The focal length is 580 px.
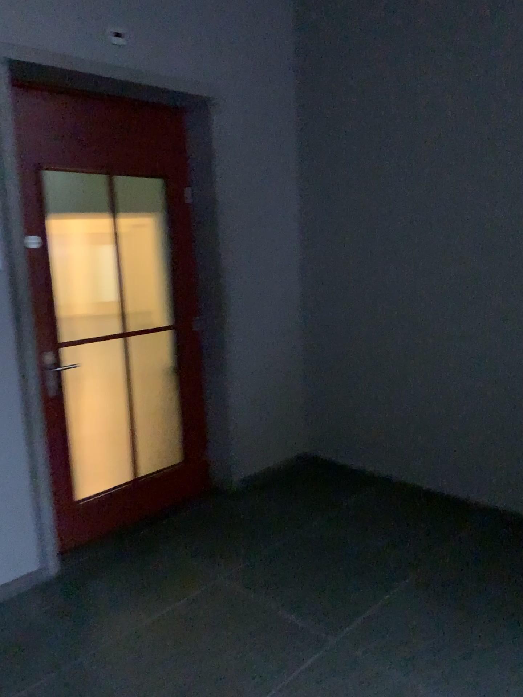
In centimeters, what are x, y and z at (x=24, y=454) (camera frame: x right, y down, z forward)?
(-110, 53, 269)

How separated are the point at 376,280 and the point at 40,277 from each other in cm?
193

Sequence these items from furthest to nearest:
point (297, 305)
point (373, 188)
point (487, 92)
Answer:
point (297, 305)
point (373, 188)
point (487, 92)

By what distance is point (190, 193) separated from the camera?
3.44 metres

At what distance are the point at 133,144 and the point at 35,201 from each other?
2.32 feet

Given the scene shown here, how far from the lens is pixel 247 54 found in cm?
354

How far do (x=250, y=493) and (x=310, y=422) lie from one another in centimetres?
71

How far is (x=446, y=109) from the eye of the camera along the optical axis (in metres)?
3.09

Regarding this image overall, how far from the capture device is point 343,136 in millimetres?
3568

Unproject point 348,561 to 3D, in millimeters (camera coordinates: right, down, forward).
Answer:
(437, 1089, 2867)

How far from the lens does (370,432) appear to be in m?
3.74

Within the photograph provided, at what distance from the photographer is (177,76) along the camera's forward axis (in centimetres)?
315

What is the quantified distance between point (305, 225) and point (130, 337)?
1.42 m

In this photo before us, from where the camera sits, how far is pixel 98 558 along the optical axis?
2963mm

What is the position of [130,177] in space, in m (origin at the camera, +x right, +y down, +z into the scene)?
(-0.71, -0.90, 3.19)

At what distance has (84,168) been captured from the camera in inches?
117

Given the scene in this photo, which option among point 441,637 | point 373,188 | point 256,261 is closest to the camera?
point 441,637

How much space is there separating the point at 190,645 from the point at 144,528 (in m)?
1.06

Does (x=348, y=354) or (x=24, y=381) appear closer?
(x=24, y=381)

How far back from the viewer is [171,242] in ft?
11.4

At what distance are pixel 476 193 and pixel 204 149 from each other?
1.55 meters

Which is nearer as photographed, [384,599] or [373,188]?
[384,599]
